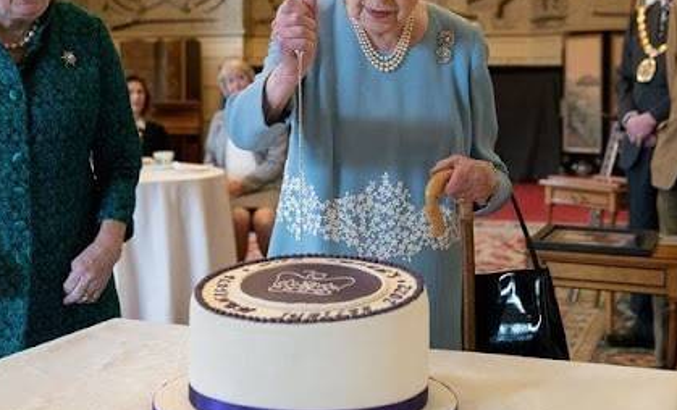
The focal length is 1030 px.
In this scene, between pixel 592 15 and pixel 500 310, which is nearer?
pixel 500 310

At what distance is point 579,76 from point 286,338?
1217cm

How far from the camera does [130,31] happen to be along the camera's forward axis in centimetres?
1497

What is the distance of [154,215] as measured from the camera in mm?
4625

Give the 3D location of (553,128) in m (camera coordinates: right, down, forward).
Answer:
(2.72, -0.97, 13.02)

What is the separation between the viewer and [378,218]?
5.96 feet

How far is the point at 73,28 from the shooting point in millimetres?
2056

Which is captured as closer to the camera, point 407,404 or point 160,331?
point 407,404

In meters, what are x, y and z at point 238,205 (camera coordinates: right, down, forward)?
(-0.57, 0.00, 5.89)

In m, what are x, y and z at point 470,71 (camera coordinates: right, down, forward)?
(0.24, -0.24, 1.85)

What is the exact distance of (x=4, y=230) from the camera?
1.94 metres

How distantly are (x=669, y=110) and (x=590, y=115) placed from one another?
28.0ft

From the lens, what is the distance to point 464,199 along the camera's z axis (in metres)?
1.62

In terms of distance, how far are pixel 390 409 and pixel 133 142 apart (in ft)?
4.01

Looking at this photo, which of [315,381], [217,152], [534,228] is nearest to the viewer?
[315,381]

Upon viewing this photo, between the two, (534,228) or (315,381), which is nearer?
(315,381)

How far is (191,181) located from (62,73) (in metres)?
2.71

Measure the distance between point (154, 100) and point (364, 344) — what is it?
13288 millimetres

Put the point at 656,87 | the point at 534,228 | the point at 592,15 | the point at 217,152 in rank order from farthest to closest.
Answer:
the point at 592,15
the point at 534,228
the point at 217,152
the point at 656,87

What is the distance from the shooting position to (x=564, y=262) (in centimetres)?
351

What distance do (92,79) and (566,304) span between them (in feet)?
13.4

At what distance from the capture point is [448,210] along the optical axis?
6.04ft

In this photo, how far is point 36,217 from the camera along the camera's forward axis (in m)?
1.97
